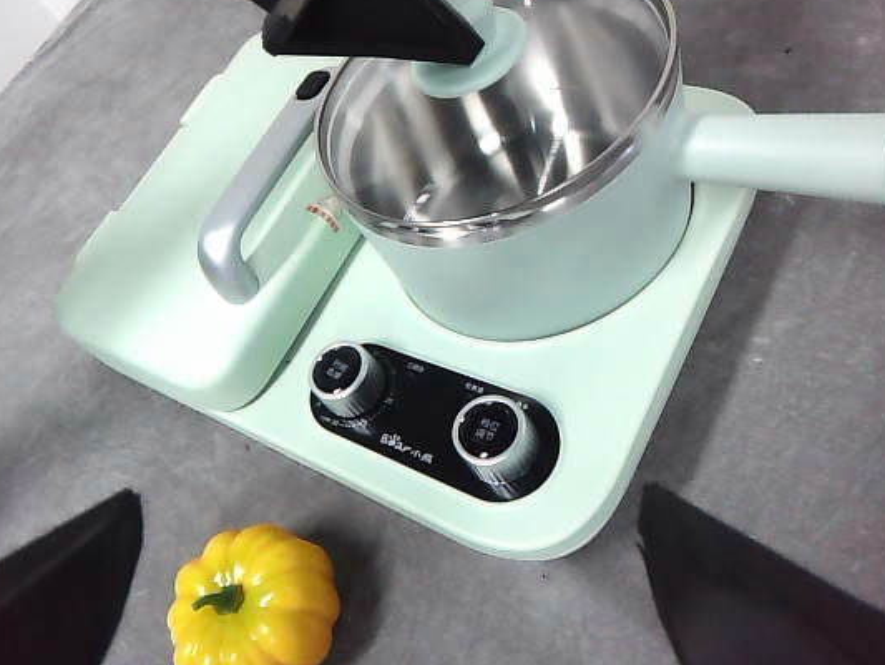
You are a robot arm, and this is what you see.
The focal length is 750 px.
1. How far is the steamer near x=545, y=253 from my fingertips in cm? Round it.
19 centimeters
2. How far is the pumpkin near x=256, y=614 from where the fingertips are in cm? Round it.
25 centimeters
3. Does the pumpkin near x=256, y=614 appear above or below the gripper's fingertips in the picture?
below
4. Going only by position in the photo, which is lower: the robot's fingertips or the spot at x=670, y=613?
the spot at x=670, y=613
